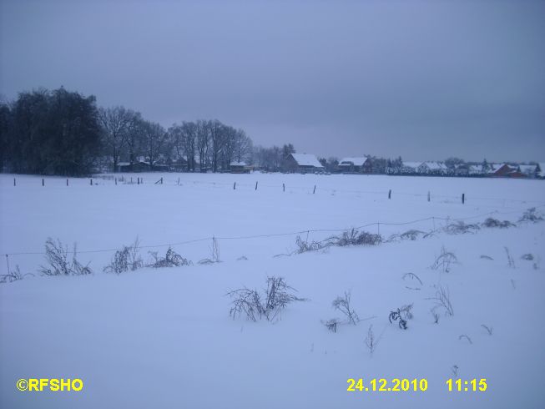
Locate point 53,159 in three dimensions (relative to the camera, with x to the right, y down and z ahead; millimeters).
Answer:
(-37505, -7802, 52344)

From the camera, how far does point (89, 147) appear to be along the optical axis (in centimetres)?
5406

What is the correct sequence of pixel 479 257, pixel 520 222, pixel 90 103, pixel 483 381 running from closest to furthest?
pixel 483 381 < pixel 479 257 < pixel 520 222 < pixel 90 103

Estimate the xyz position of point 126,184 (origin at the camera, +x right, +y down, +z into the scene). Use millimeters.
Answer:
(-19832, -2776, 41438)

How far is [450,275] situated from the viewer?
5.95 m

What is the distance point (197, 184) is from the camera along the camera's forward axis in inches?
1762

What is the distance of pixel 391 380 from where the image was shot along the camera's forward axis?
10.2 ft

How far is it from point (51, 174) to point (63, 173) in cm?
230

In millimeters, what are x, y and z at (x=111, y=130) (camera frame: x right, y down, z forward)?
(-41698, -19120, 79000)

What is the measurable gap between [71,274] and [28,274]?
1.64m

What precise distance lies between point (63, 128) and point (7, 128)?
53.8 ft

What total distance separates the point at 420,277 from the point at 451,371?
2849 millimetres

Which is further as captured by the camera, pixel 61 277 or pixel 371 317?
pixel 61 277

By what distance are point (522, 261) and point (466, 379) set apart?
17.0 feet

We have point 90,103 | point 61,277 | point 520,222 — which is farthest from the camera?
point 90,103

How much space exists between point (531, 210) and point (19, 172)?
75108mm

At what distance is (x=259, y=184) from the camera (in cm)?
4669

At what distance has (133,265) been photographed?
6742 millimetres

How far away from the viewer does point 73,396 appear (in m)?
2.90

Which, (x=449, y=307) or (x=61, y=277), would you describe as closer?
(x=449, y=307)

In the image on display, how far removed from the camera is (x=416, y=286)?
5402 mm

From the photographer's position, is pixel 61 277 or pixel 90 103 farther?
pixel 90 103

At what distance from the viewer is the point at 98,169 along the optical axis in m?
72.5
